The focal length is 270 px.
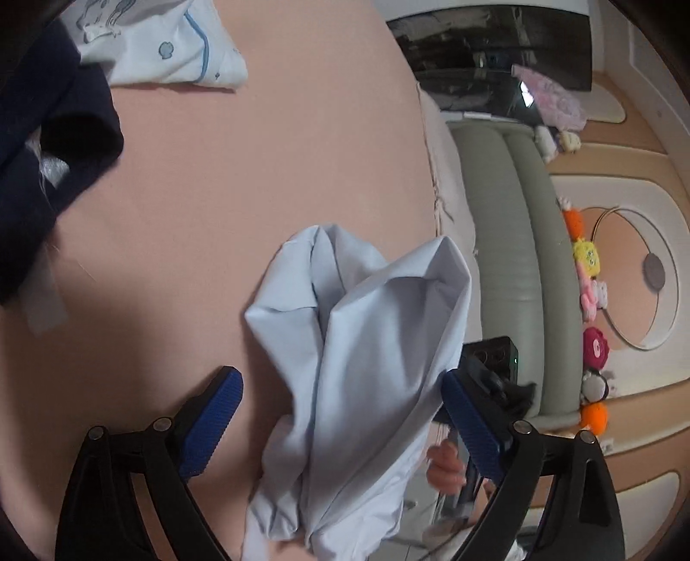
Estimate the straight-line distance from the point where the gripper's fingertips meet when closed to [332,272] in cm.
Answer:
5.8

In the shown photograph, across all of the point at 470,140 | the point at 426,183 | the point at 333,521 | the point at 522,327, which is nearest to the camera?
the point at 333,521

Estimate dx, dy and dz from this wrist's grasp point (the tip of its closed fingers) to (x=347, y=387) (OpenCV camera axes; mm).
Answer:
(3, 10, -5)

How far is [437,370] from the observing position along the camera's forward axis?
0.354ft

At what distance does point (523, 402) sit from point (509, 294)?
2.900 feet

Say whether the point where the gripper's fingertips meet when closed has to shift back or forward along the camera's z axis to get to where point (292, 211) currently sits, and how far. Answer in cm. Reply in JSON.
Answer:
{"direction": "forward", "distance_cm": 3.3}

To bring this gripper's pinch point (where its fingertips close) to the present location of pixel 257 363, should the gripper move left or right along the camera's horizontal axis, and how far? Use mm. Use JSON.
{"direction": "left", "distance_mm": 45}

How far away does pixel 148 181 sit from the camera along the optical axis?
0.08m

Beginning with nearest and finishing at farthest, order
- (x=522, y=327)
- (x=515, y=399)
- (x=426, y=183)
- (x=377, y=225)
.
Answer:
(x=515, y=399), (x=377, y=225), (x=426, y=183), (x=522, y=327)

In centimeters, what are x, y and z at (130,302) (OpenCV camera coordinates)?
(-7.9, 0.3, 7.6)

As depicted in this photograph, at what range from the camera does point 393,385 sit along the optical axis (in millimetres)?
116

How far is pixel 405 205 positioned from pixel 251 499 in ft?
1.38

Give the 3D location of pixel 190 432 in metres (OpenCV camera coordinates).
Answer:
(-0.049, 0.044, 0.067)

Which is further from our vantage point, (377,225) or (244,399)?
(377,225)

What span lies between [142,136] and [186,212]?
4.4 centimetres

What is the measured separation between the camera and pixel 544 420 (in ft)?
2.39

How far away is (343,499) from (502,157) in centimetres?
149.3

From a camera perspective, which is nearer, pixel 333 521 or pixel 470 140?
pixel 333 521

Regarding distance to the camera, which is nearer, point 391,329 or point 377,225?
point 391,329

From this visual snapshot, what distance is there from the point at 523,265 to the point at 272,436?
44.37 inches

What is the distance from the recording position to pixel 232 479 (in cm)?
10.6

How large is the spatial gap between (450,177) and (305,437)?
0.92 meters

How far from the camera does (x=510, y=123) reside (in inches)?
41.32

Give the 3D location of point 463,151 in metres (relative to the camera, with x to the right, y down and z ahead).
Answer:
(0.628, -0.742, 1.116)

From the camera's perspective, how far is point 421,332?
0.12 m

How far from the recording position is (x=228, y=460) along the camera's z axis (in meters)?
0.11

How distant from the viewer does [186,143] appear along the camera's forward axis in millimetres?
94
